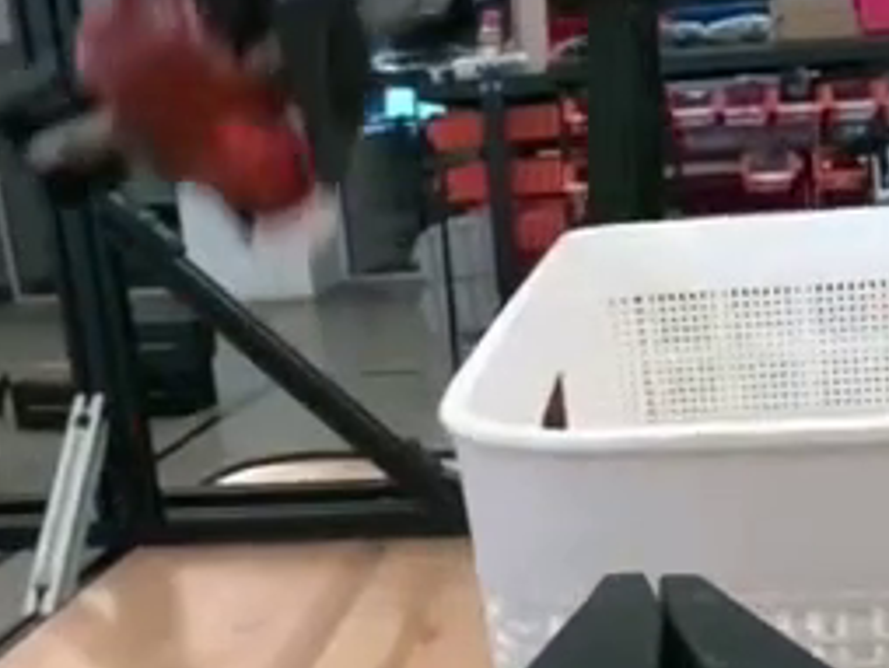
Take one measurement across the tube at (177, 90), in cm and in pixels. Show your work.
True size ~ 9.8 cm
Edges: (102, 6), (286, 213)
Apparent size = sqrt((286 - 102)**2 + (213 - 6)**2) = 277 px
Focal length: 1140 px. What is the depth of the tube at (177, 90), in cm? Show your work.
Distance from the camera = focal length * true size / apparent size = 1140 * 9.8 / 277 = 40.3 cm
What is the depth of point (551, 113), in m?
2.397
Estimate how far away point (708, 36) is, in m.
2.114
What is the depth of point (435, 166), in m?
2.645
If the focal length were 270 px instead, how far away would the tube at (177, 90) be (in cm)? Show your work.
Distance from the camera = focal length * true size / apparent size = 270 * 9.8 / 277 = 9.6 cm
